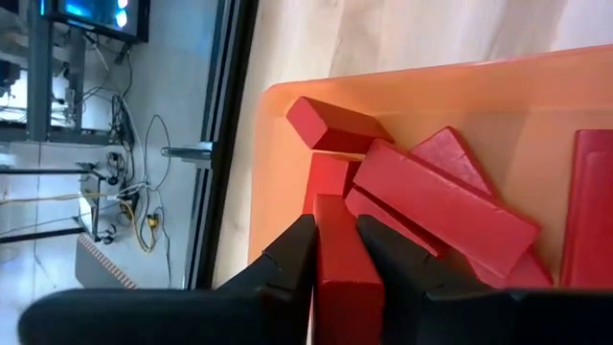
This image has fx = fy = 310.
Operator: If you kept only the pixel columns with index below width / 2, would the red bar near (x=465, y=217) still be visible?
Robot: no
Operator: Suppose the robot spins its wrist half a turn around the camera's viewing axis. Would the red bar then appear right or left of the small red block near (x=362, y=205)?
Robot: left
